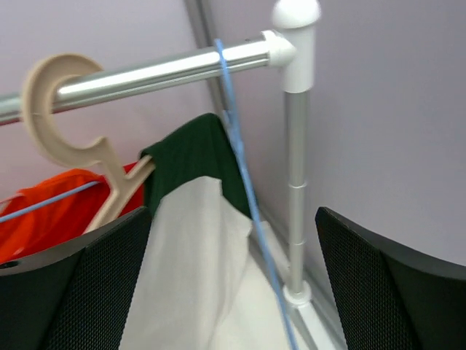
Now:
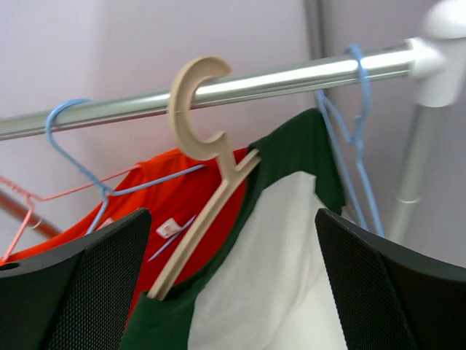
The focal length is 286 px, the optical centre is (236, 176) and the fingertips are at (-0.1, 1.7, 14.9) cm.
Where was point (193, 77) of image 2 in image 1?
[50, 77]
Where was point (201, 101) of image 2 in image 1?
[64, 102]
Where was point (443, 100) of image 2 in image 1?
[302, 85]
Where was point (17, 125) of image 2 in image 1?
out of view
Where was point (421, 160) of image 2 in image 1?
[299, 144]
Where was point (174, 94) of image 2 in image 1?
[26, 94]
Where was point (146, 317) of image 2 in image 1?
out of view
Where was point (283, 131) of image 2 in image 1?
[178, 136]
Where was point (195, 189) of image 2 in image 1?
[91, 208]
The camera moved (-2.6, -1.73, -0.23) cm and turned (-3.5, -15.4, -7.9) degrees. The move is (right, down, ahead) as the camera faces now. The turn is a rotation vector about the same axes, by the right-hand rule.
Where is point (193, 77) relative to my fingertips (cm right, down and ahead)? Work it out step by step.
Same point in image 1: (50, 77)
Lens distortion: small
Without the rotation = (50, 77) rotated by (3.5, 15.4, 7.9) degrees = (156, 52)
Shift in x = 156 - 193 = -37 px
Pixels from centre = 156 - 236 = -80 px
Depth = (focal length × move right - pixels from centre × move ahead) / shift = (286 × (-2.6) - (-80) × (-0.23)) / (-37) = (-743.6 - 18.4) / (-37) = -762 / (-37) = 20.6 cm
Right of the camera = (x - centre x) × depth / focal length = (193 - 236) × 20.6 / 286 = -3.1 cm
Down from the camera = (y - centre y) × depth / focal length = (77 - 176) × 20.6 / 286 = -7.1 cm
From the fingertips = (right, down, depth) - fingertips = (-3.1, -7.1, 20.6) - (-0.1, 1.7, 14.9) = (-3.0, -8.8, 5.7) cm
Between the fingers? no
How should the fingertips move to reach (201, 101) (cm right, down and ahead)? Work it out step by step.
Same point in image 1: (64, 102)
Lens distortion: small
Without the rotation = (64, 102) rotated by (3.5, 15.4, 7.9) degrees = (165, 76)
Shift in x = 165 - 201 = -36 px
Pixels from centre = 165 - 236 = -71 px
Depth = (focal length × move right - pixels from centre × move ahead) / shift = (286 × (-2.6) - (-71) × (-0.23)) / (-36) = (-743.6 - 16.33) / (-36) = -759.93 / (-36) = 21.1 cm
Right of the camera = (x - centre x) × depth / focal length = (201 - 236) × 21.1 / 286 = -2.6 cm
Down from the camera = (y - centre y) × depth / focal length = (101 - 176) × 21.1 / 286 = -5.5 cm
From the fingertips = (right, down, depth) - fingertips = (-2.6, -5.5, 21.1) - (-0.1, 1.7, 14.9) = (-2.5, -7.2, 6.2) cm
Between the fingers? no
